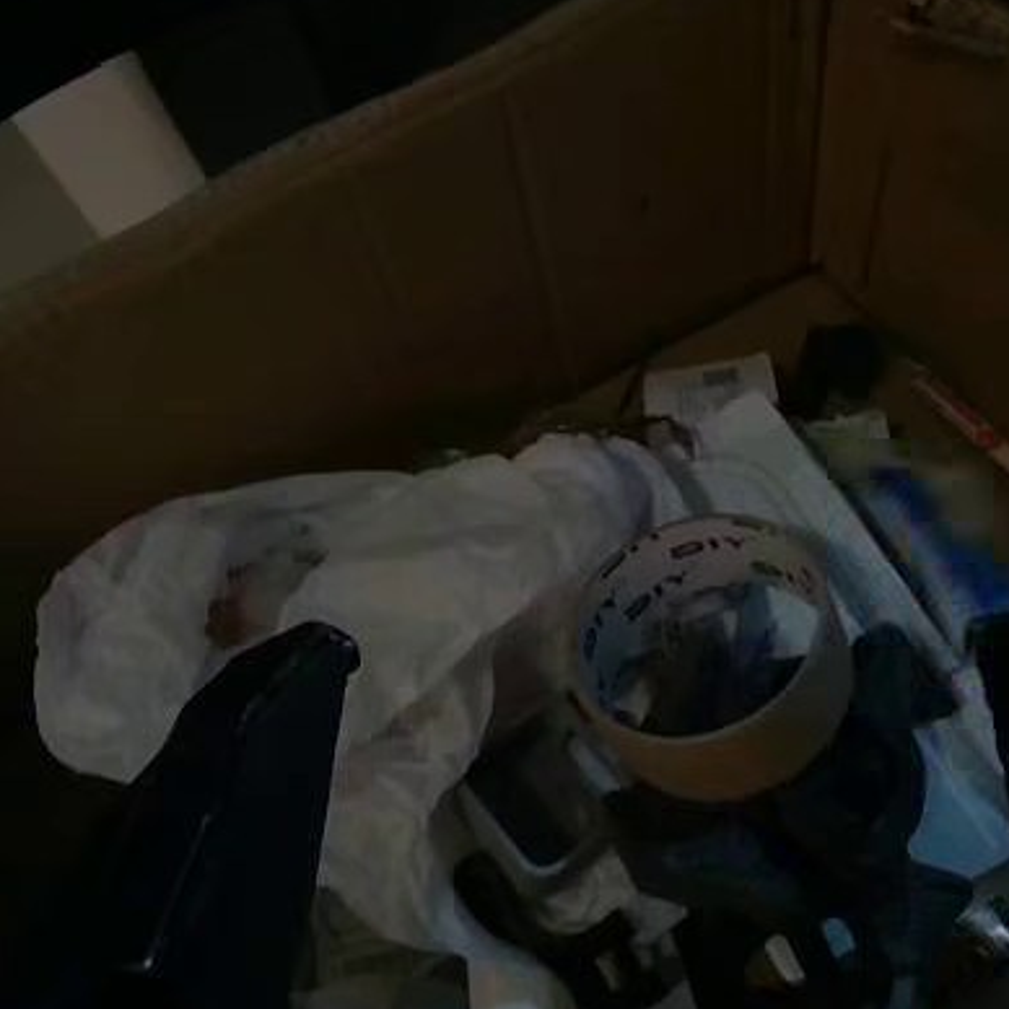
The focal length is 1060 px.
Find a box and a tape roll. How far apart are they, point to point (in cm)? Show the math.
Box: at (789, 125), depth ~ 39.7 cm
Tape roll: at (691, 558), depth ~ 31.7 cm
Offset in the image plane ~ 16.6 cm
Depth offset = 39.7 - 31.7 = 8.0 cm
Straight-line distance = sqrt(offset in the image plane**2 + depth offset**2) = sqrt(16.6**2 + 8.0**2) = 18.4 cm
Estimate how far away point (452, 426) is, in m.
0.42
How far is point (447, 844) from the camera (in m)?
0.30
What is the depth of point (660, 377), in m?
0.43
